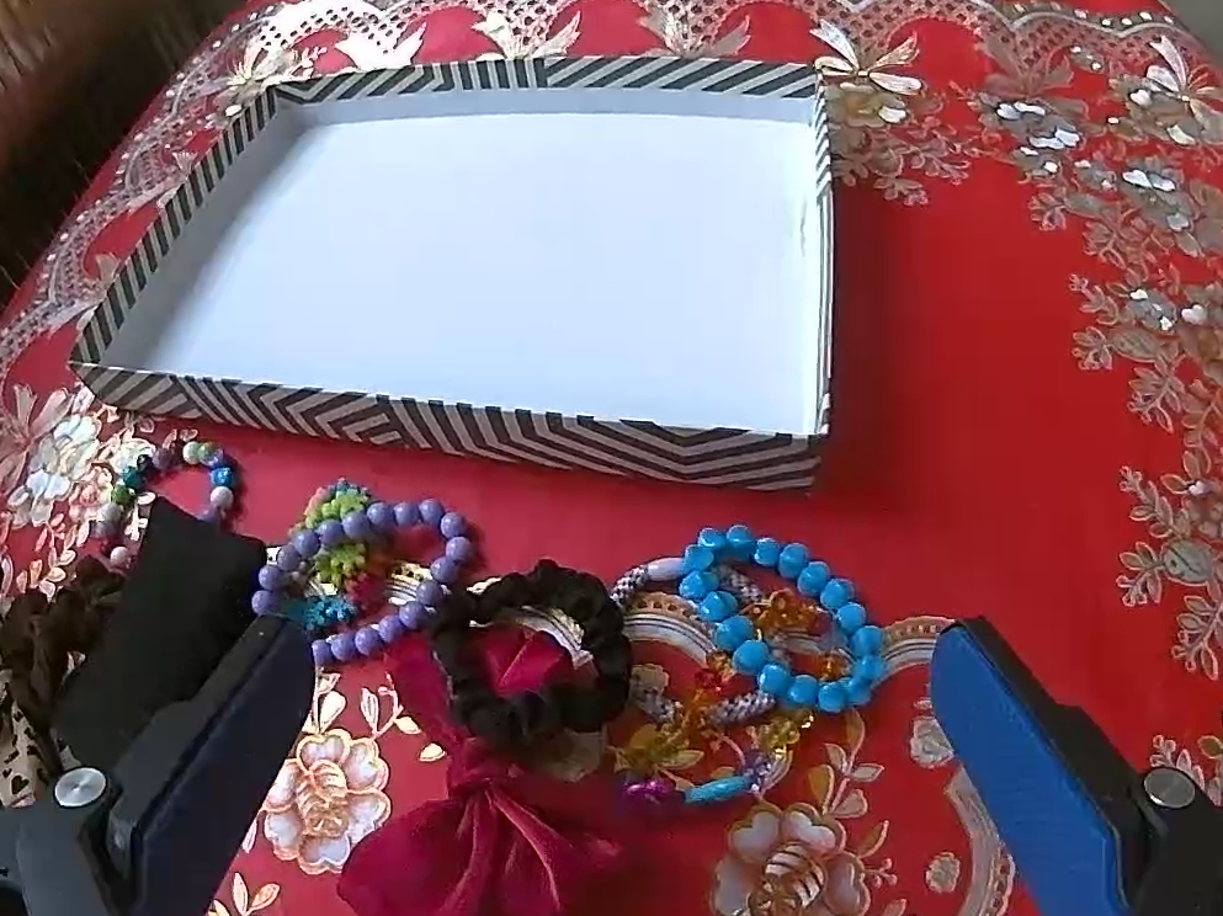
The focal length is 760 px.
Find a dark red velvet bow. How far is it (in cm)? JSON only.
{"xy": [511, 848], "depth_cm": 18.1}
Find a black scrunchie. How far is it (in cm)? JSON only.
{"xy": [538, 714], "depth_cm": 19.7}
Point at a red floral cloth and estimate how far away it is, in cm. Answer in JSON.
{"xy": [1120, 425], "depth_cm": 25.4}
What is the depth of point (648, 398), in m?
0.284
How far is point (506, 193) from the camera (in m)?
0.364
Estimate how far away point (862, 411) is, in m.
0.273
